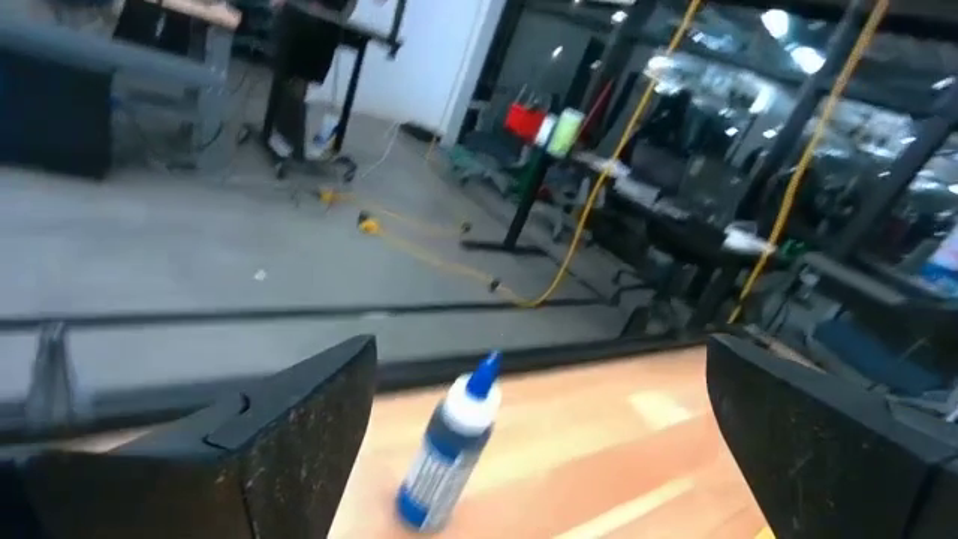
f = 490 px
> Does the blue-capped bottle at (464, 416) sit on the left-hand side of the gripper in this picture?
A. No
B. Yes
B.
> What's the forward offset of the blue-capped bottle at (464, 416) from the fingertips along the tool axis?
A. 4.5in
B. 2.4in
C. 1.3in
A.
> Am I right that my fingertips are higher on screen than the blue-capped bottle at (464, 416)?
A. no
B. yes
B.
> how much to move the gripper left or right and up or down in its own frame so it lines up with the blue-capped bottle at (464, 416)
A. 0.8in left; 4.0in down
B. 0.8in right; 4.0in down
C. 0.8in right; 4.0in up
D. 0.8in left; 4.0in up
A.
